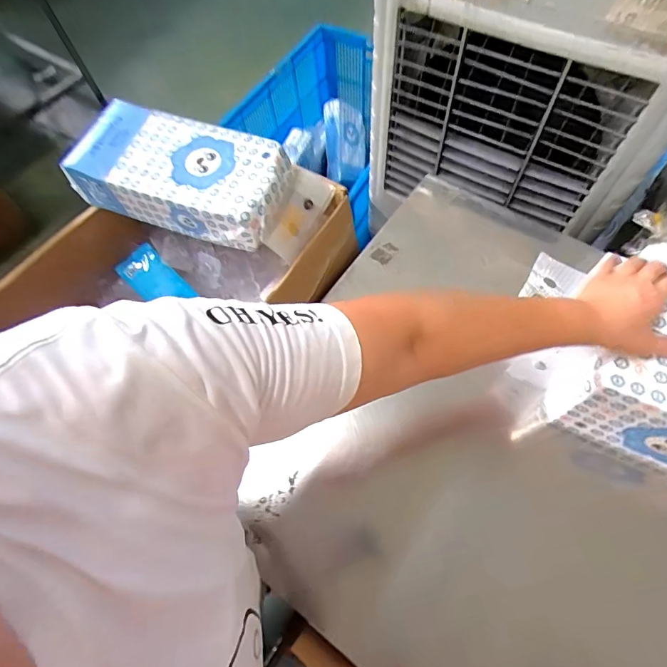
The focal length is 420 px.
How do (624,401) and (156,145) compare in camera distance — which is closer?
(624,401)

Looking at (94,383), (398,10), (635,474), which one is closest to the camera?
(94,383)

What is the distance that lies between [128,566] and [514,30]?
2.913 feet

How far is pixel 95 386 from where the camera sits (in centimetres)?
19.7

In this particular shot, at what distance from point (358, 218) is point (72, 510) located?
1.264 m

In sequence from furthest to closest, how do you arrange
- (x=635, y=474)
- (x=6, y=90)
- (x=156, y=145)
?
(x=6, y=90) > (x=156, y=145) > (x=635, y=474)

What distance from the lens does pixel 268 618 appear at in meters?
0.762

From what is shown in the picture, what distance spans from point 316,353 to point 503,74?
0.767 metres

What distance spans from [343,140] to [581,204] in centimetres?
120.5

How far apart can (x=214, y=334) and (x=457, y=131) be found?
2.876ft

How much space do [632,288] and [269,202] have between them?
0.482 meters

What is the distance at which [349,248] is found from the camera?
0.733 m

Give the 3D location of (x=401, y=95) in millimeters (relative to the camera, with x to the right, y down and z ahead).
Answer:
(151, -529, 925)

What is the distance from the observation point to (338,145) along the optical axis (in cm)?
183.4

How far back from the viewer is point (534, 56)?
0.721 meters

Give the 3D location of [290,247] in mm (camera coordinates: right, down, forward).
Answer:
(-68, -137, 666)

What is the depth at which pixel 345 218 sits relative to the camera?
69.5cm

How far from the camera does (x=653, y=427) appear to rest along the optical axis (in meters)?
0.476

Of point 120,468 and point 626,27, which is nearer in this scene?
point 120,468

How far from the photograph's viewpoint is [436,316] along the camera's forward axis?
1.177ft

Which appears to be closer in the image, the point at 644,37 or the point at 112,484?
the point at 112,484

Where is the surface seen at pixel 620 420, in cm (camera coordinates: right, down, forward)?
(34.3, 10.4, 49.8)

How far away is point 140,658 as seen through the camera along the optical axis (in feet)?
0.688
